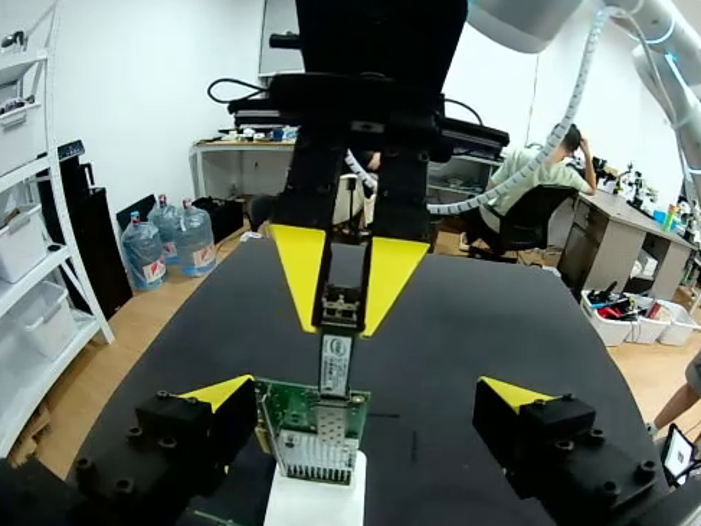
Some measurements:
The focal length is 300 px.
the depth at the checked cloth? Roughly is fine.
The camera can't see the checked cloth from here.
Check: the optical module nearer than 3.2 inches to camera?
no
